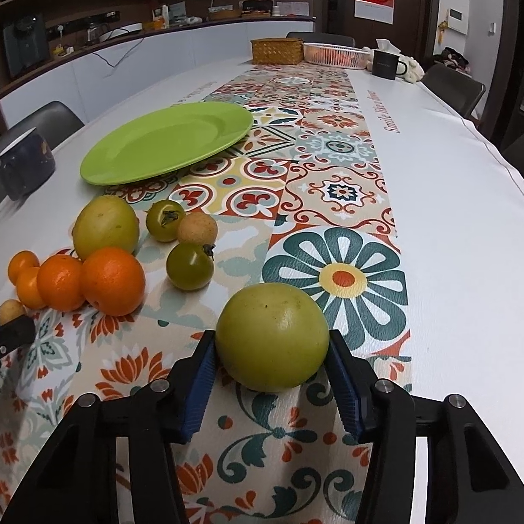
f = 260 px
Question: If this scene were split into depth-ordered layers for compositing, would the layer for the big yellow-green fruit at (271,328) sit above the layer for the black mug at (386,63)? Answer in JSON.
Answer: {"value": "yes"}

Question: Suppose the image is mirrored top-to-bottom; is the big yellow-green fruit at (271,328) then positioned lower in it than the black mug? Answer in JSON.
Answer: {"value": "no"}

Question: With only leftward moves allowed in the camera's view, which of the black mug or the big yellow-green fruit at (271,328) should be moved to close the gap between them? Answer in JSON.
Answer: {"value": "the black mug"}

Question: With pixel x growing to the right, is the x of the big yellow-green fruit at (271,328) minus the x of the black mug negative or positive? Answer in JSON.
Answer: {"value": "negative"}

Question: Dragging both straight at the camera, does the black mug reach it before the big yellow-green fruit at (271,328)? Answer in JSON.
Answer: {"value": "no"}

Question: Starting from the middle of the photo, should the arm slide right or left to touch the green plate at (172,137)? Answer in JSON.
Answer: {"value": "left"}

